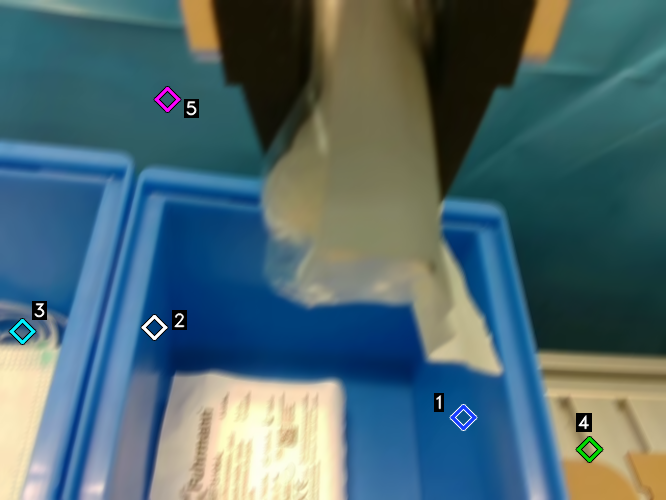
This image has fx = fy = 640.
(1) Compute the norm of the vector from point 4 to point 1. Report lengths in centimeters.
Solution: around 12.9 cm
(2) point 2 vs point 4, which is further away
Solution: point 4
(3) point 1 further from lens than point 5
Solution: no
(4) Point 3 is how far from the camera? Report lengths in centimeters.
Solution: around 32.3 cm
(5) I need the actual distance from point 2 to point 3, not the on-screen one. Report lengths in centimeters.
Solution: around 11.2 cm
